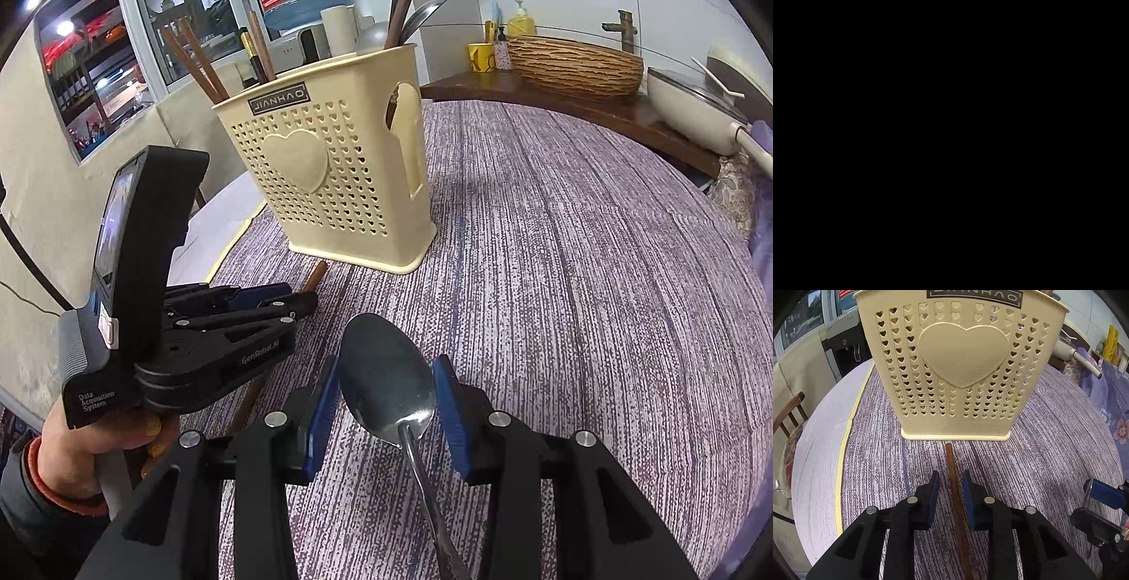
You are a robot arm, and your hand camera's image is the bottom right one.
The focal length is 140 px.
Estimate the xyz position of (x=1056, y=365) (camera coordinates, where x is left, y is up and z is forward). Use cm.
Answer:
(-53.1, 37.1, 45.4)

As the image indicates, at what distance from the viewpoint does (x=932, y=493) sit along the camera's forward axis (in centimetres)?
8.7

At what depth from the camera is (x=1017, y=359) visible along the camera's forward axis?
7.3 cm

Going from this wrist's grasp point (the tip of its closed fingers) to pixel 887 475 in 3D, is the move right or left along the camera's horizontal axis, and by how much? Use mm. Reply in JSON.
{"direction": "left", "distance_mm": 65}

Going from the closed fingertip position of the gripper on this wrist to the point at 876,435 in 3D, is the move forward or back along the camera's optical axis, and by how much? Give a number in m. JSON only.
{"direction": "forward", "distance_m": 0.024}

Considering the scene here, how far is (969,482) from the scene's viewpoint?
0.097 m

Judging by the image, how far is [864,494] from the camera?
0.368ft

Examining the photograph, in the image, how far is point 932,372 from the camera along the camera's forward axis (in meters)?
0.086

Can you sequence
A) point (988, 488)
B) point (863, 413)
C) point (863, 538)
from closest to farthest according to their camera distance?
1. point (863, 538)
2. point (988, 488)
3. point (863, 413)

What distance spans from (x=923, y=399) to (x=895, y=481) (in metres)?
0.083

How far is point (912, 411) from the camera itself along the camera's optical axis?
12.1 cm

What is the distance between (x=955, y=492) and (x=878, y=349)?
13.0 centimetres

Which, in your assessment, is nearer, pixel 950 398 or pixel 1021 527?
pixel 1021 527

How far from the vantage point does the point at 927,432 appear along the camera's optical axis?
0.481 feet

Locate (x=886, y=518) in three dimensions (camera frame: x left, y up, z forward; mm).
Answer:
(39, -47, 65)

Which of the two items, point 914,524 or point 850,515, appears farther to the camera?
point 850,515

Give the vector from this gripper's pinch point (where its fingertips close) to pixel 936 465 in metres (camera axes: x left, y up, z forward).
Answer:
(0.015, 0.008, 0.005)

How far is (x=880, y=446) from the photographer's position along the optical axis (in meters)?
0.146

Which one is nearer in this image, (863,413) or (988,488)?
(988,488)

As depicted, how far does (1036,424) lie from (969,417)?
118 millimetres

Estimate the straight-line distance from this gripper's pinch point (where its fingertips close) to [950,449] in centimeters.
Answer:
2.8

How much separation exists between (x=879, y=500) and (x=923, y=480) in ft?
0.167

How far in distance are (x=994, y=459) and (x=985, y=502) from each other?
0.234 ft

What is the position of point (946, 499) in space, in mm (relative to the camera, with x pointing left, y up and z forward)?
(5, -54, 116)

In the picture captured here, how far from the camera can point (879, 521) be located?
60 millimetres

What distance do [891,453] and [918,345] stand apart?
11.4cm

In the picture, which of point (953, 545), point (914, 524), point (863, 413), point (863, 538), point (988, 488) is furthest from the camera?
point (863, 413)
